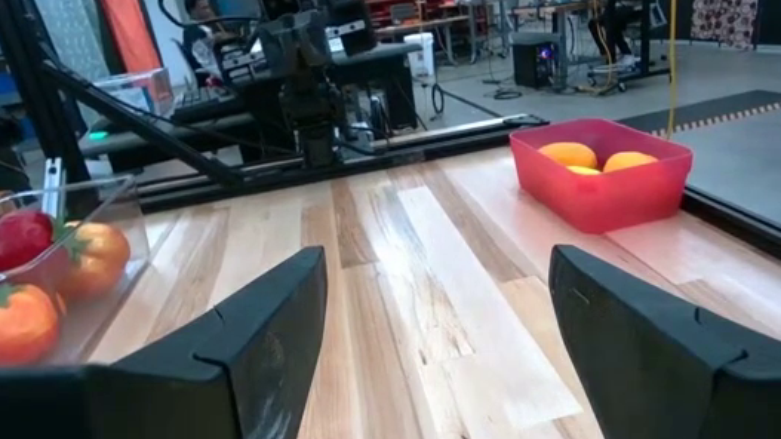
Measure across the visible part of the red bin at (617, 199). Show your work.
Physical span ≈ 18.4 cm
Edge pixels: (524, 189), (691, 155)
Span in the image = √((691 - 524)² + (189 - 155)²) = 170 px
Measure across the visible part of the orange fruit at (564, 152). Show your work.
Physical span ≈ 6.6 cm
Edge pixels: (538, 150), (594, 156)
Span in the image = √((594 - 538)² + (156 - 150)²) = 56 px
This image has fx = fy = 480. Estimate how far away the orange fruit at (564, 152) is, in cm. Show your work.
Distance = focal length × physical span / span in the image = 480 × 6.6 / 56 = 56.6 cm
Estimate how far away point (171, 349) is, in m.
0.06
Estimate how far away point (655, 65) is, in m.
4.70
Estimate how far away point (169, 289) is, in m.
0.50
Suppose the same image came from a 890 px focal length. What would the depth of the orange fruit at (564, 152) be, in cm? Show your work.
Distance = focal length × physical span / span in the image = 890 × 6.6 / 56 = 104.9 cm
